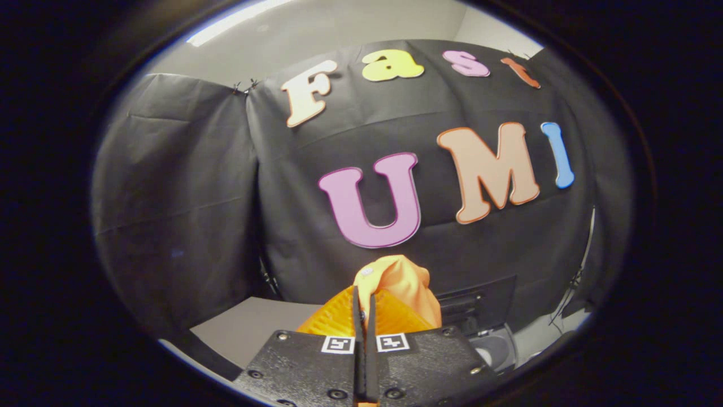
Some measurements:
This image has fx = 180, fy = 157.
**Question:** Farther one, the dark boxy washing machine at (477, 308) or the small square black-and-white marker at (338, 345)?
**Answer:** It's the dark boxy washing machine.

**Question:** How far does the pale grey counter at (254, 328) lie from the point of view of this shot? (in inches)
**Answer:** Roughly 11.2 in from the viewpoint.

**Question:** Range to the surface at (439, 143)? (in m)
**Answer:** Somewhere near 0.446 m.

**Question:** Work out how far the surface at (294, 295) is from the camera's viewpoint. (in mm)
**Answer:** It's about 654 mm away.

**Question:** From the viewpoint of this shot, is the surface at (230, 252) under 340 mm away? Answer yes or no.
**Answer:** no

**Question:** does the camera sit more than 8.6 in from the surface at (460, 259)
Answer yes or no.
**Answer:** yes

